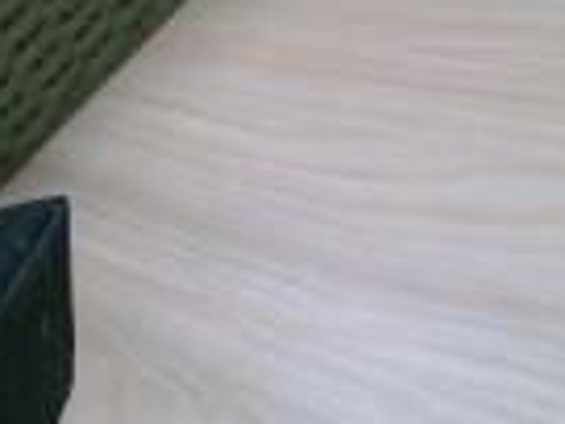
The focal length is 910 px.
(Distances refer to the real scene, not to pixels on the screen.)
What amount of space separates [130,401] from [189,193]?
3.66 inches

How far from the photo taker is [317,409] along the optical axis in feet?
0.868

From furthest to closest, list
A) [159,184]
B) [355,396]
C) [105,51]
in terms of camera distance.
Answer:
[105,51]
[159,184]
[355,396]

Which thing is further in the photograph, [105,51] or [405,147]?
[105,51]

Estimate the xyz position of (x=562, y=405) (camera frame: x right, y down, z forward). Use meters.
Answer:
(0.073, 0.050, 0.238)

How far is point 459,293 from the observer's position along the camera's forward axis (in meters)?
0.274

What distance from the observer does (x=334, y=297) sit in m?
0.291

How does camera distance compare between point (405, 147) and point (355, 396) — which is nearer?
point (355, 396)

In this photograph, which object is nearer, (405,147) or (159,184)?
(405,147)

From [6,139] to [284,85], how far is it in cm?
12.6

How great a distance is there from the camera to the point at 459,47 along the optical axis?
13.94 inches

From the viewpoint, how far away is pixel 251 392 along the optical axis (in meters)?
0.278

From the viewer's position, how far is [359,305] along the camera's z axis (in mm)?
285

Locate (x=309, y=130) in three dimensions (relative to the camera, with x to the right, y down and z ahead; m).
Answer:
(0.010, -0.032, 0.352)

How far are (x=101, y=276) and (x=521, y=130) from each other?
0.161m

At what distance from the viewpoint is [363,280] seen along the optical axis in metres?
0.292

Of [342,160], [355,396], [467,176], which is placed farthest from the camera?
[342,160]

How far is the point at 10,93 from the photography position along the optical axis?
15.54 inches

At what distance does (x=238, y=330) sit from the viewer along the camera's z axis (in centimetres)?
29.6

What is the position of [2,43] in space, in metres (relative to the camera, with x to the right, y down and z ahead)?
(-0.122, -0.073, 0.387)

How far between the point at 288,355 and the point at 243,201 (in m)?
0.077

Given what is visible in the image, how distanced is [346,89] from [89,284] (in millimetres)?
126

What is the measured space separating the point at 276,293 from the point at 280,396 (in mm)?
41
